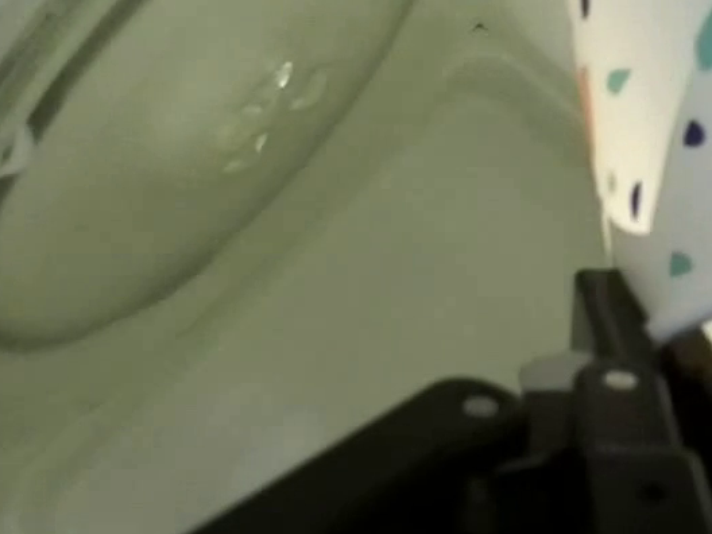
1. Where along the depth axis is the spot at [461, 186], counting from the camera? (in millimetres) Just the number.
490
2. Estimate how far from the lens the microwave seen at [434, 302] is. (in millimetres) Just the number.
486
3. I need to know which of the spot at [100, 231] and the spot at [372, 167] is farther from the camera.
spot at [372, 167]
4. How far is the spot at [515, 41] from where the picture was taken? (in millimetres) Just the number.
459
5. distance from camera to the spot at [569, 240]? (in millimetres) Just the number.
479
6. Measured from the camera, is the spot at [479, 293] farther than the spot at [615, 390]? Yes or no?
yes
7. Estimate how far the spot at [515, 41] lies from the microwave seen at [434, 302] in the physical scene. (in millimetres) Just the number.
132
